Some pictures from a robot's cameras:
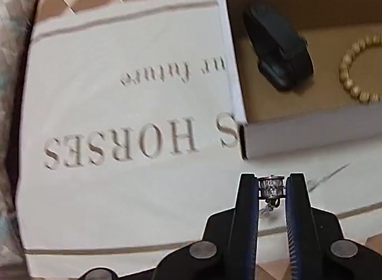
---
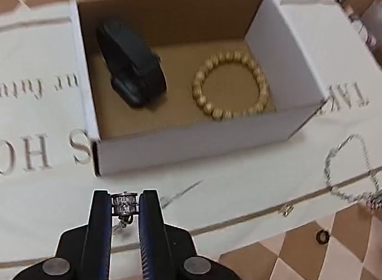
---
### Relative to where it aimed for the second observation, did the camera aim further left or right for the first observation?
left

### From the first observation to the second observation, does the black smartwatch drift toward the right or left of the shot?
left

